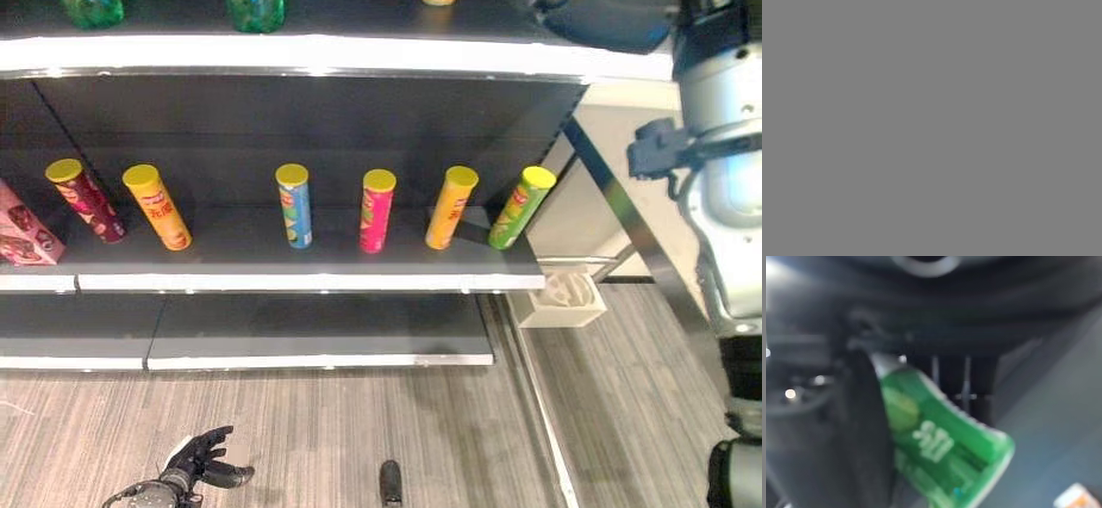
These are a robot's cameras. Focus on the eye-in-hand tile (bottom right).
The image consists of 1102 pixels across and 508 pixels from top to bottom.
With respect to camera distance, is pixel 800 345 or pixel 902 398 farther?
pixel 902 398

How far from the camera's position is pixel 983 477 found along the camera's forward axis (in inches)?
2.82

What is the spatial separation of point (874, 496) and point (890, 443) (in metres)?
0.017

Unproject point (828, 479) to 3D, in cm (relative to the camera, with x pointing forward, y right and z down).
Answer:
(5.6, -2.7, 2.5)

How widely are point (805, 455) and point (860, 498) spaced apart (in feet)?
0.072

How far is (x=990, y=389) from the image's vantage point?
0.125 meters

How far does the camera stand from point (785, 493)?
0.186 feet

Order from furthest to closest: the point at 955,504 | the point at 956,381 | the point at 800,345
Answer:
the point at 956,381, the point at 955,504, the point at 800,345

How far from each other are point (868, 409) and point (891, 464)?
0.024 metres

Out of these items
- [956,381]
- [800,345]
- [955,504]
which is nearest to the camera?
[800,345]

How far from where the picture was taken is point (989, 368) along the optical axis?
11.9 cm

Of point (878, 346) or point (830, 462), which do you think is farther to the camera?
point (878, 346)

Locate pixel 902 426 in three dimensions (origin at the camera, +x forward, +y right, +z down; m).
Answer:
(0.084, -0.012, 0.017)

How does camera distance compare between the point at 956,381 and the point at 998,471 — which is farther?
the point at 956,381

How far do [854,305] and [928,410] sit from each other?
1.85 inches

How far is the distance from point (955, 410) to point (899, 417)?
22 millimetres

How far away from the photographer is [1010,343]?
0.202 ft

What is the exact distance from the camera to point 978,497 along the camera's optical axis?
72mm

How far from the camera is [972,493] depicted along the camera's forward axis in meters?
0.072

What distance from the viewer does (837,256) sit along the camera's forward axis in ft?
0.143

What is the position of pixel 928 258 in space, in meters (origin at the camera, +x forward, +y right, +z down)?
(0.044, -0.001, -0.024)

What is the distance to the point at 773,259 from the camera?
0.043 m
